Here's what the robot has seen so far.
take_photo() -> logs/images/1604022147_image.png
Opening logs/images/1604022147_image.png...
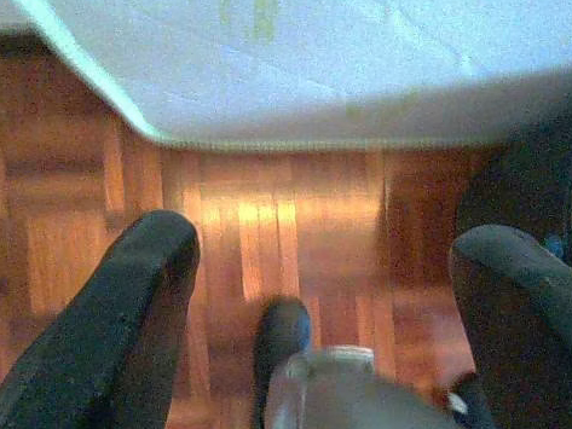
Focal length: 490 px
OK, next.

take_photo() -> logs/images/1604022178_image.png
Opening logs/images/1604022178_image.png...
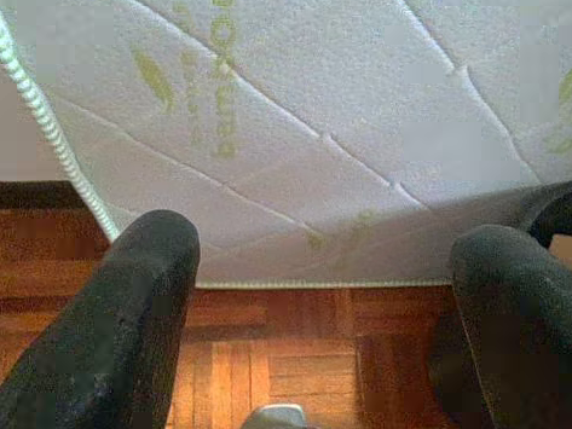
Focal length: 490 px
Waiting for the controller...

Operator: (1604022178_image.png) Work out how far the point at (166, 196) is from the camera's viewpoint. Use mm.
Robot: 466 mm
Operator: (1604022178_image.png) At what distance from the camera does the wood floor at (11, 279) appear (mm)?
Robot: 716 mm
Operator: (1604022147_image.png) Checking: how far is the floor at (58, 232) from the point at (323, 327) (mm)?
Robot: 370 mm
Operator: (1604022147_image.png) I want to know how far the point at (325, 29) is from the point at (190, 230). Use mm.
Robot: 223 mm
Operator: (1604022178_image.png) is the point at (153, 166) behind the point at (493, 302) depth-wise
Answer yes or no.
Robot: yes
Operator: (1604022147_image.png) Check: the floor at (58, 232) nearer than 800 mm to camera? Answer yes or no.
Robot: yes
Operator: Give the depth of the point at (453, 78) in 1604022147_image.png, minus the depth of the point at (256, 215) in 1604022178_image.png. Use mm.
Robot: -121 mm
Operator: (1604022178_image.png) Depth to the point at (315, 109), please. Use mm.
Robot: 355 mm
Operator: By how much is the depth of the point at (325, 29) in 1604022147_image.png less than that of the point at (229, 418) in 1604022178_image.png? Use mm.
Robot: 378 mm
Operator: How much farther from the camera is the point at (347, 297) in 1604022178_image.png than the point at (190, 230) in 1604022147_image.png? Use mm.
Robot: 636 mm
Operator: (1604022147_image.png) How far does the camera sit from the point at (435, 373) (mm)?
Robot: 673 mm
